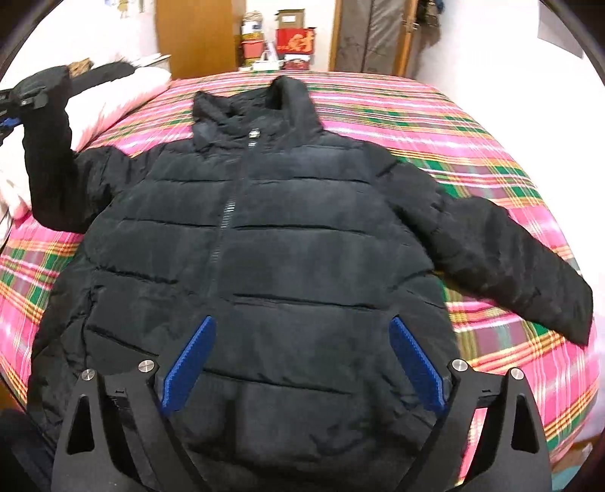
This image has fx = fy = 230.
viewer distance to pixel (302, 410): 147 mm
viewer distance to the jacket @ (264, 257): 229 mm
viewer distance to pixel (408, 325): 94 mm
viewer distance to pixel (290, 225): 249 mm
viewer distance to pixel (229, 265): 226 mm
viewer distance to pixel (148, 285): 207 mm
